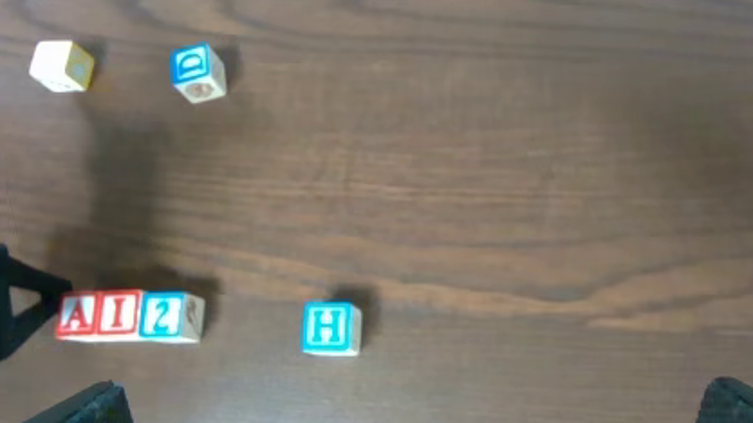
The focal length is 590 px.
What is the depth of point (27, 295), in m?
0.418
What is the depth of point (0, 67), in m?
0.501
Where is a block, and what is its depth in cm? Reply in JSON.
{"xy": [60, 62], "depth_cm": 45.3}
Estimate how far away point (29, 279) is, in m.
0.368
